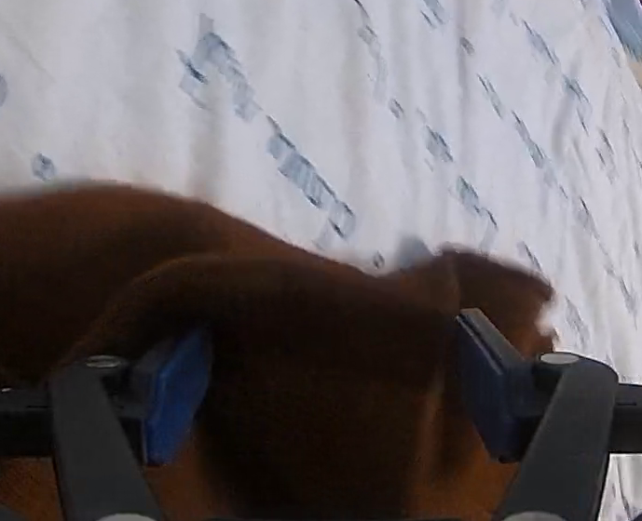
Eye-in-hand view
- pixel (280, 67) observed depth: 22 cm.
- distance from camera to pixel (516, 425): 10 cm.
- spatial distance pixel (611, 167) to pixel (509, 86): 14 cm.
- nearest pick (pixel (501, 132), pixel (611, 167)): Pixel (501, 132).
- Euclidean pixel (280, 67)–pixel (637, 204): 38 cm.
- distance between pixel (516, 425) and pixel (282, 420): 7 cm.
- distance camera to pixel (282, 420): 15 cm.
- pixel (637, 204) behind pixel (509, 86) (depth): 15 cm.
